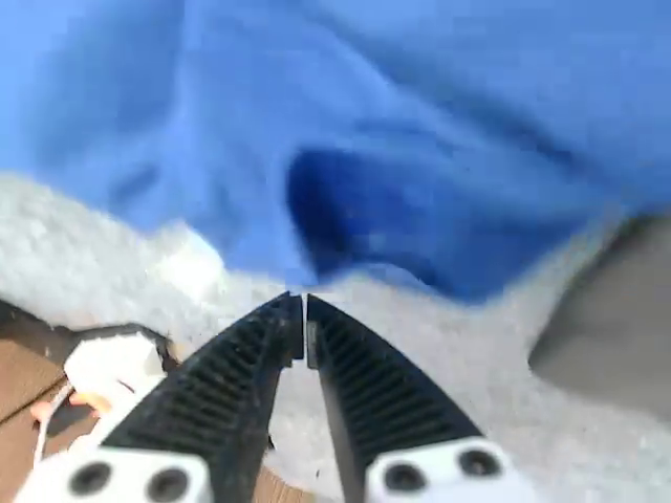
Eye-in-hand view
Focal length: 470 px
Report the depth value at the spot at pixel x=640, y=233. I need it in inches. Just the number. 5.1
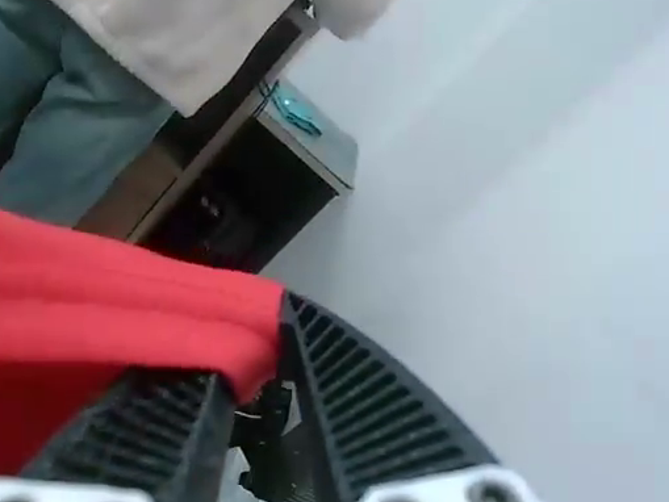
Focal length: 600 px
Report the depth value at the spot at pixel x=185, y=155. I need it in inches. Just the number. 44.7
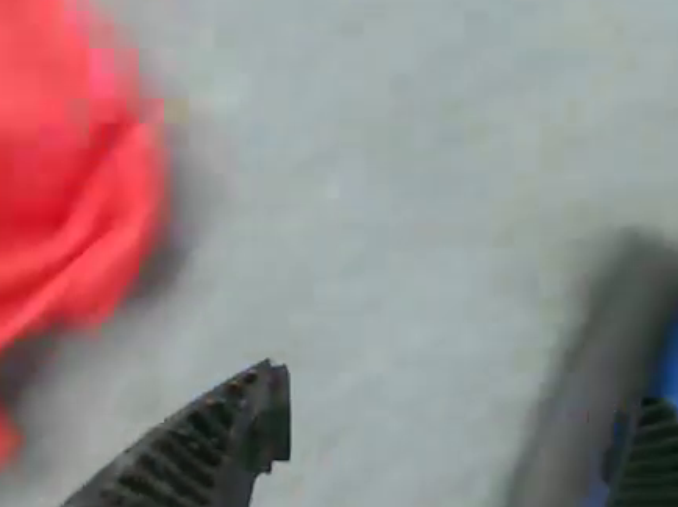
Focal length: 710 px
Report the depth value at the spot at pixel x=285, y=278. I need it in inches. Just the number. 9.9
